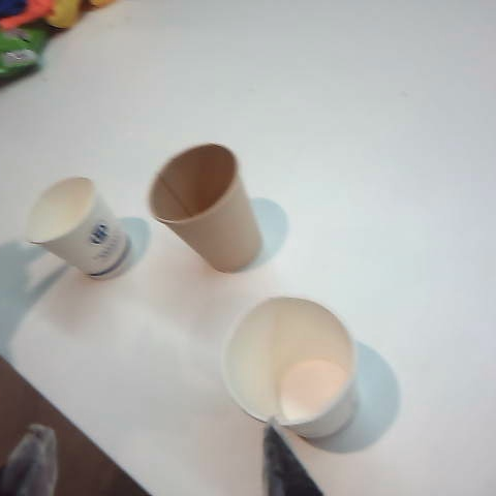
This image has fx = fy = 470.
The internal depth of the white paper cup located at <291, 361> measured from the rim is 3.3 inches.
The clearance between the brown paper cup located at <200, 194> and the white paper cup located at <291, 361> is 3.1 inches.
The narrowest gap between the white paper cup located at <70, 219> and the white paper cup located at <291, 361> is 7.0 inches.
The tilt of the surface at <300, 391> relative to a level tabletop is 1 deg.
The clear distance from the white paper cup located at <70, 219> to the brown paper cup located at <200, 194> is 2.3 inches.
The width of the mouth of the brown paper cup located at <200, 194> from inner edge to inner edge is 2.7 inches.
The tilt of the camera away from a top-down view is 39 deg.
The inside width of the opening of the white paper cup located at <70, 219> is 2.5 inches.
